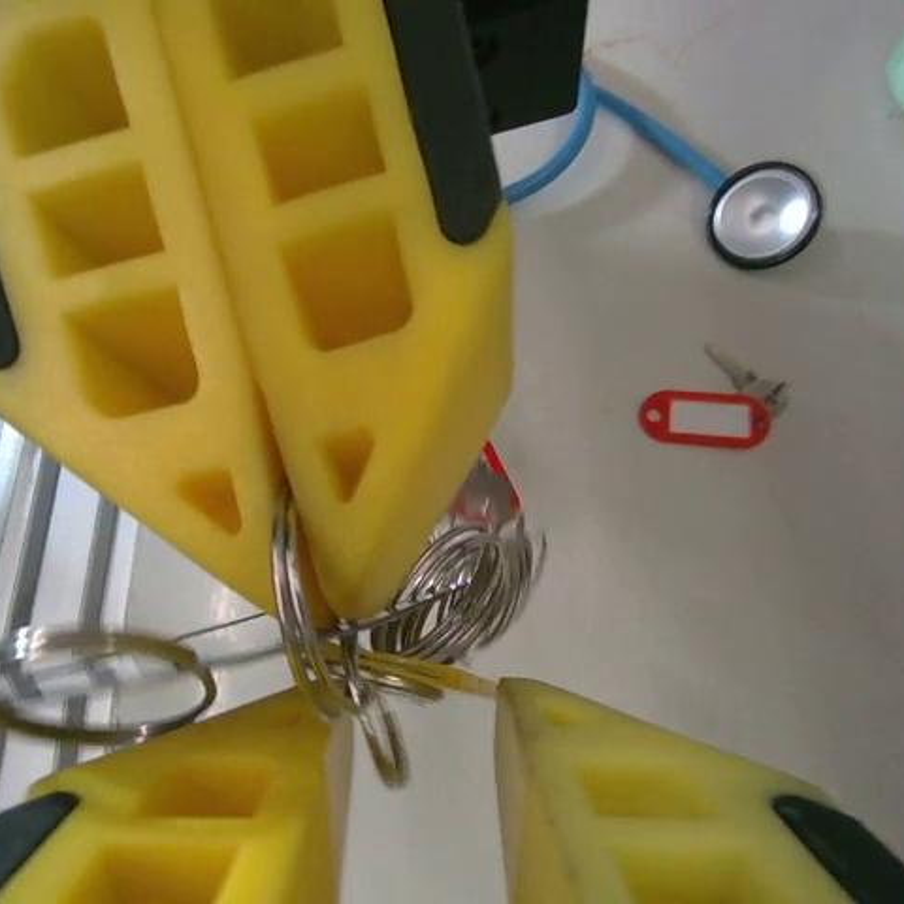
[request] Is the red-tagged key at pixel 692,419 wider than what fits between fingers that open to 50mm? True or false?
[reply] false
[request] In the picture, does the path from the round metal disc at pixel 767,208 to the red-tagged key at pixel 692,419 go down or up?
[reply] down
